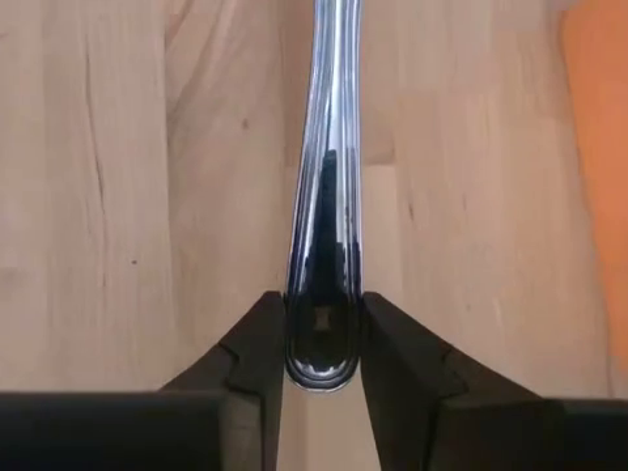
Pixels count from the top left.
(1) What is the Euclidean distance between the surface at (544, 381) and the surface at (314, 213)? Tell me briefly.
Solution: My estimate is 6.0 inches.
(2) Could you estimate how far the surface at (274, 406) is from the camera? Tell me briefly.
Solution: I'd say 3.0 inches.
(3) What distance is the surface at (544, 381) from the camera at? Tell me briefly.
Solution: Somewhere near 7.4 inches.
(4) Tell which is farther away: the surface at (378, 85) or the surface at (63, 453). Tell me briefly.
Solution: The surface at (378, 85) is the farther one.
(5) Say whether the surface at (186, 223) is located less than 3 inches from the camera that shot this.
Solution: No
